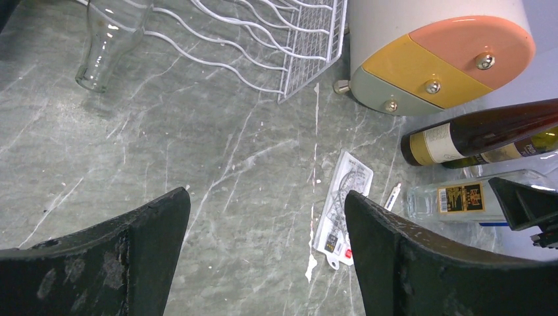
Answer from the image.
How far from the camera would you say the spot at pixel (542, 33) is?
70.6 cm
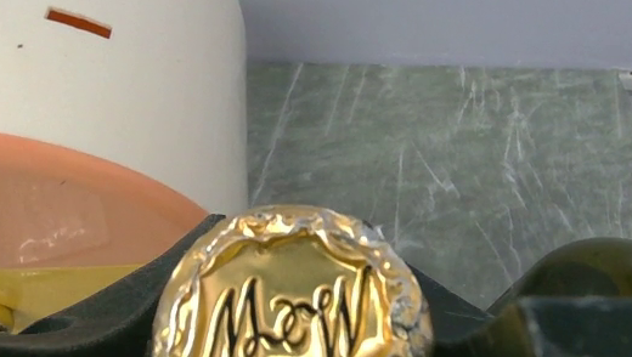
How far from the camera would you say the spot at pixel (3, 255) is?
19.1 cm
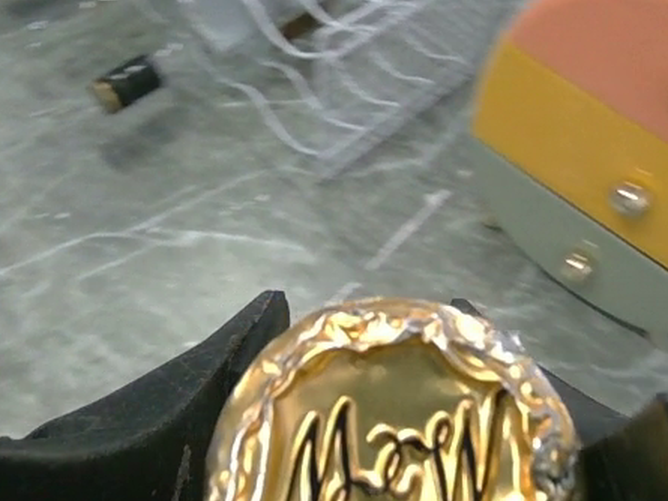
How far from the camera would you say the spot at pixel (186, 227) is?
49.3 cm
